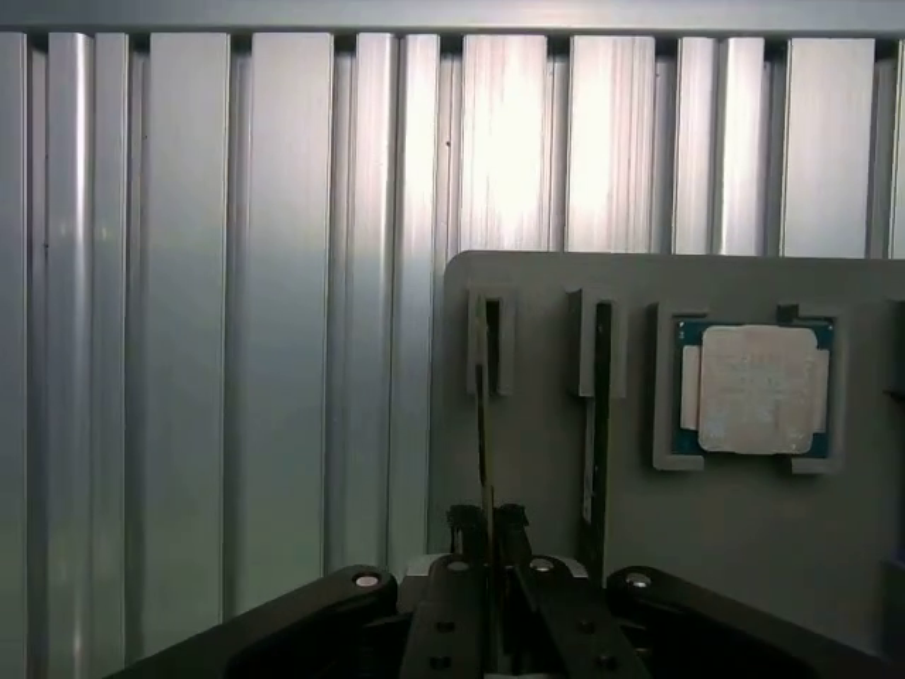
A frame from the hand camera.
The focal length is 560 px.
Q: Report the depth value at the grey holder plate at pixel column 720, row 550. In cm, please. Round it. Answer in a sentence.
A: Seen from the camera, the grey holder plate at pixel column 720, row 550 lies at a depth of 20 centimetres.
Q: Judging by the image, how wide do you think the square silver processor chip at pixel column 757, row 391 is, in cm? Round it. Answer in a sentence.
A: The span of the square silver processor chip at pixel column 757, row 391 from edge to edge is 4 centimetres.
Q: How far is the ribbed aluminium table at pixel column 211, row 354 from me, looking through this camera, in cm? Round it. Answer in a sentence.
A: As far as I can tell, the ribbed aluminium table at pixel column 211, row 354 is 21 centimetres from the camera.
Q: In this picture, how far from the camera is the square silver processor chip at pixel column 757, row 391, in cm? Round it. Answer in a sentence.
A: The depth at the square silver processor chip at pixel column 757, row 391 is 19 centimetres.
